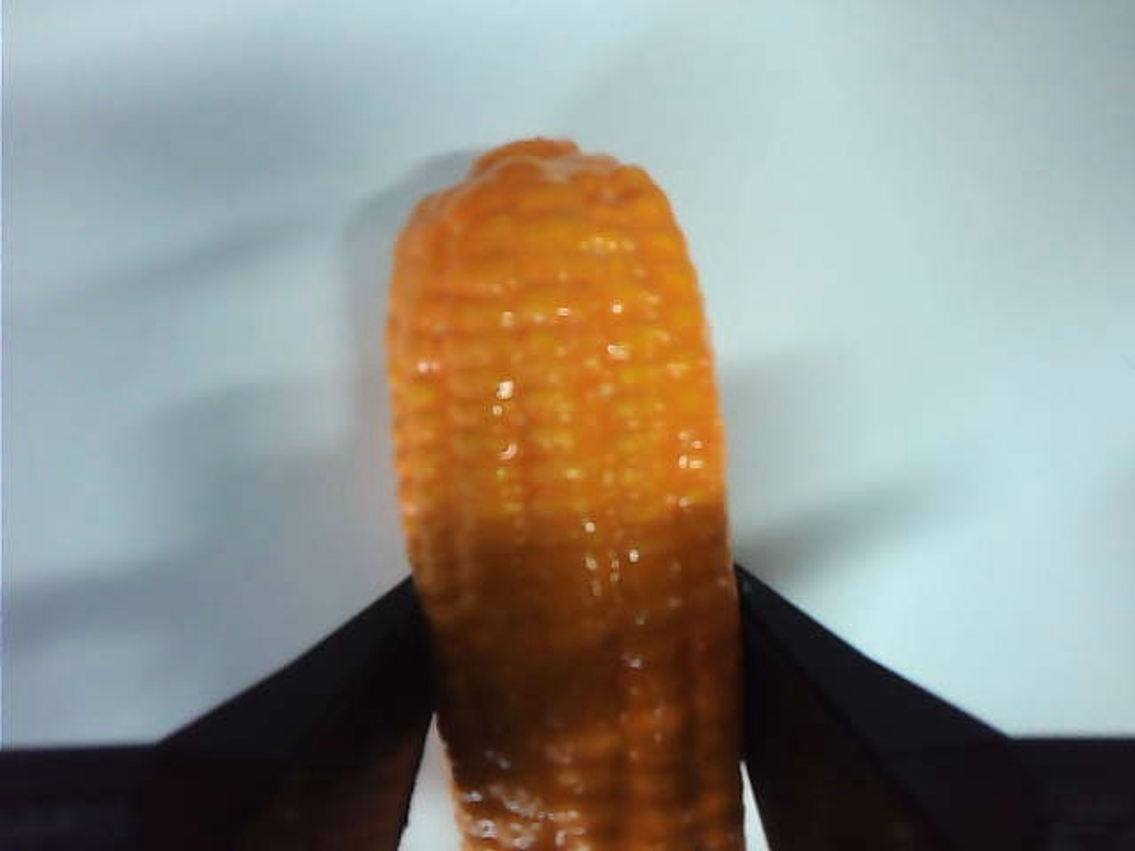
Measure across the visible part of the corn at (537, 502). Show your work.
True span ~ 4.3 cm
Endpoints: (404, 514), (724, 487)
Apparent span = sqrt((724 - 404)**2 + (514 - 487)**2) = 321 px
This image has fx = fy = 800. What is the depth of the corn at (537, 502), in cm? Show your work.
Distance = focal length * true span / apparent span = 800 * 4.3 / 321 = 10.7 cm
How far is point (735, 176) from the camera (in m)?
0.164
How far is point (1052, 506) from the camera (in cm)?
17.2
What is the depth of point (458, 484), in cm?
10.2
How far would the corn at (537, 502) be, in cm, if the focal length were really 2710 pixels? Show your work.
Distance = focal length * true span / apparent span = 2710 * 4.3 / 321 = 36.3 cm
